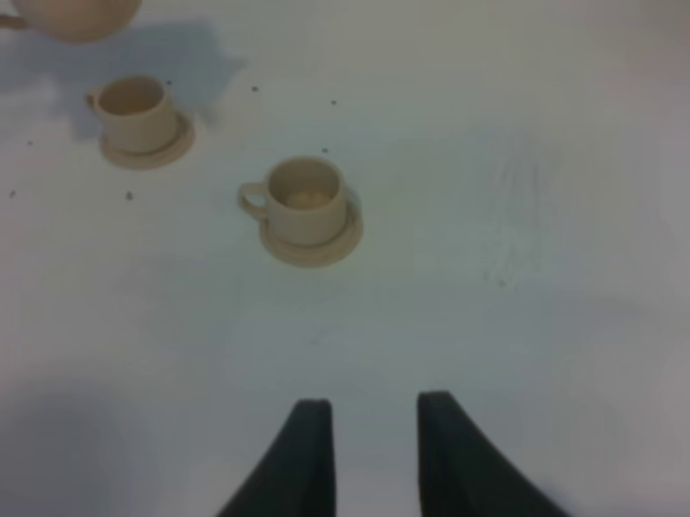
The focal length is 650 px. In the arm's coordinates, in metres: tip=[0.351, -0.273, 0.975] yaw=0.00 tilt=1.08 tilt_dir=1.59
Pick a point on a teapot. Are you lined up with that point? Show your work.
Teapot: pixel (68, 21)
Going straight down, the gripper lands: below the picture
Error right in the picture ≈ -0.183 m
Error up in the picture ≈ 0.337 m
Picture right, in the arm's axes = (cos(yaw), sin(yaw)) = (cos(0.00), sin(0.00)) = (1.000, 0.000)
Picture up, in the arm's axes = (-sin(yaw), cos(yaw)) = (0.000, 1.000)
Move = error right × picture right + error up × picture up = -0.183 × (1.000, 0.000) + 0.337 × (0.000, 1.000) = (-0.183, 0.337) m
Target = tip + move = (0.351, -0.273) + (-0.183, 0.337) = (0.168, 0.064) m
Length of the move = √((-0.183)² + 0.337²) = 0.383 m
Lined up (within 0.02 m)? 0.383 ≥ 0.02, so no
